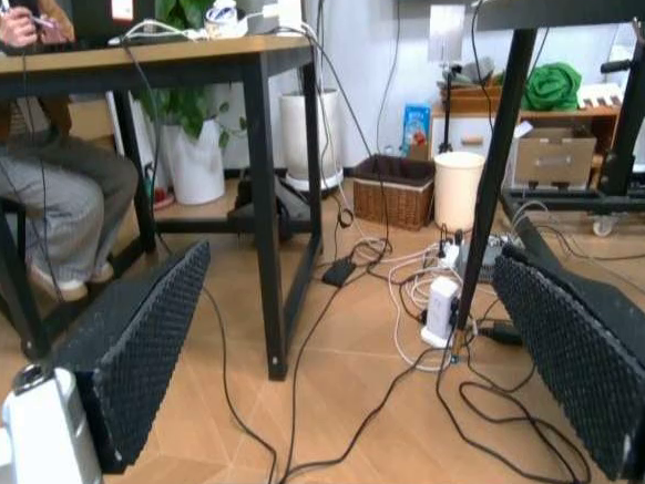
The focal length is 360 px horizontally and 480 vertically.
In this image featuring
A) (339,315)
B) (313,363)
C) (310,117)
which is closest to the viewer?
(313,363)

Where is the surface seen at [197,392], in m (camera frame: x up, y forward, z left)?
(-0.343, 1.079, 0.376)

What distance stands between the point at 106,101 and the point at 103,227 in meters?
1.316

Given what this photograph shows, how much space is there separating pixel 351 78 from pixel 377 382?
183.3 centimetres

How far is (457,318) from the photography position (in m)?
1.072

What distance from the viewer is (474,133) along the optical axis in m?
2.101

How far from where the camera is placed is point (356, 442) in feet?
2.980

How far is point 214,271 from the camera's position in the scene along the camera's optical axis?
165.8cm

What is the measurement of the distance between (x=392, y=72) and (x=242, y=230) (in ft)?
4.450

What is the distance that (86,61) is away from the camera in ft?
2.901

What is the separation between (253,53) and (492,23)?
0.502 metres

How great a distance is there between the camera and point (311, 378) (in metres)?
1.090

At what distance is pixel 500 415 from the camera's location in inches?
37.27

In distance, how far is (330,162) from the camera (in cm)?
230.6

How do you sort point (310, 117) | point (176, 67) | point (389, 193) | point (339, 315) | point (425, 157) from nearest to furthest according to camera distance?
point (176, 67), point (339, 315), point (310, 117), point (389, 193), point (425, 157)

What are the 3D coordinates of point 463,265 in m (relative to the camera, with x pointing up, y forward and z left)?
(-0.073, 1.479, -0.586)

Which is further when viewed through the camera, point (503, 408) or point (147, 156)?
point (147, 156)

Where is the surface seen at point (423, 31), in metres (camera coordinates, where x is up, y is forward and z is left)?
(1.006, 2.302, -0.651)

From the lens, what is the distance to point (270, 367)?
1069 mm

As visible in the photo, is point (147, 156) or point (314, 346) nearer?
point (314, 346)

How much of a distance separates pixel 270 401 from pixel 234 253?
877 millimetres

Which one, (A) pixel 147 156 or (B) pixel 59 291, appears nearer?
(B) pixel 59 291

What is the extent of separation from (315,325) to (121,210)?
32.64 inches
